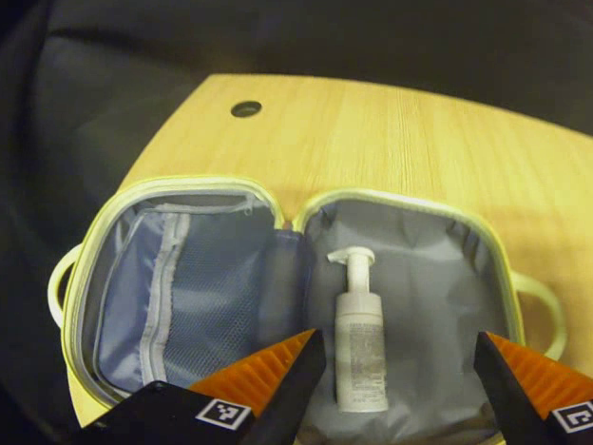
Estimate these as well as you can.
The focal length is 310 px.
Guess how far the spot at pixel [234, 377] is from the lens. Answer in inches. around 4.2 in
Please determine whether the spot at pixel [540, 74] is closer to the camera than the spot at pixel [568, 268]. no
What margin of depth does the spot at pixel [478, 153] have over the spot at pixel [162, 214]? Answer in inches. around 3.3 in
